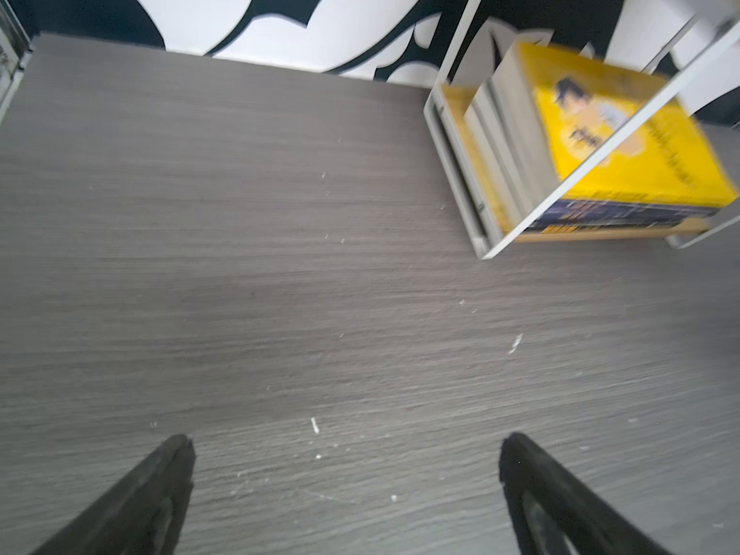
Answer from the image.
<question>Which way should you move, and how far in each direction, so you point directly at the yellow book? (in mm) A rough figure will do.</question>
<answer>Needs 300 mm to the right and 34 mm up to point at the yellow book.</answer>
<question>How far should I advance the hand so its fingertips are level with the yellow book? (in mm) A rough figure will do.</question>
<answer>It's 242 mm.</answer>
